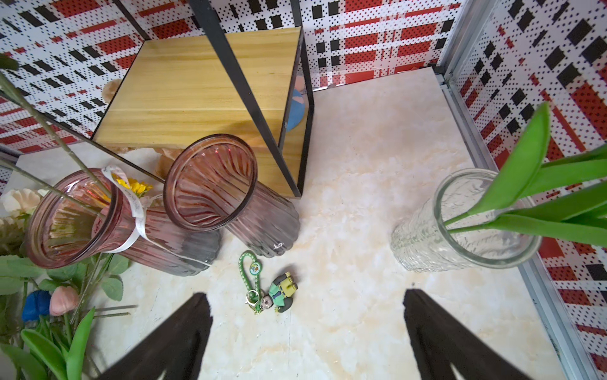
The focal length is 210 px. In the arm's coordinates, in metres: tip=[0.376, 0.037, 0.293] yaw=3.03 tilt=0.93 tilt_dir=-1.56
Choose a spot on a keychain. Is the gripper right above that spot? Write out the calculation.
Keychain: at (283, 287)
Going straight down, the gripper lands at: (334, 301)
Gap right in the image ≈ -0.080 m
Gap up in the image ≈ 0.019 m
Image right, in the arm's axes = (cos(yaw), sin(yaw)) = (cos(3.03), sin(3.03)) = (-0.994, 0.111)
Image up, in the arm's axes = (-sin(yaw), cos(yaw)) = (-0.111, -0.994)
Move = gap right × image right + gap up × image up = -0.080 × (-0.994, 0.111) + 0.019 × (-0.111, -0.994) = (0.077, -0.028) m
Goal = tip + move = (0.376, 0.037) + (0.077, -0.028) = (0.453, 0.009) m
Distance to move = √(0.077² + (-0.028)²) = 0.082 m
Lined up (within 0.02 m)? 0.082 ≥ 0.02, so no
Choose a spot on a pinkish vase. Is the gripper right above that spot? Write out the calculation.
Pinkish vase: at (68, 234)
Going straight down, the gripper lands at: (334, 301)
Gap right in the image ≈ -0.283 m
Gap up in the image ≈ 0.061 m
Image right, in the arm's axes = (cos(yaw), sin(yaw)) = (cos(3.03), sin(3.03)) = (-0.994, 0.111)
Image up, in the arm's axes = (-sin(yaw), cos(yaw)) = (-0.111, -0.994)
Move = gap right × image right + gap up × image up = -0.283 × (-0.994, 0.111) + 0.061 × (-0.111, -0.994) = (0.275, -0.092) m
Goal = tip + move = (0.376, 0.037) + (0.275, -0.092) = (0.651, -0.055) m
Distance to move = √(0.275² + (-0.092)²) = 0.290 m
Lined up (within 0.02 m)? 0.290 ≥ 0.02, so no
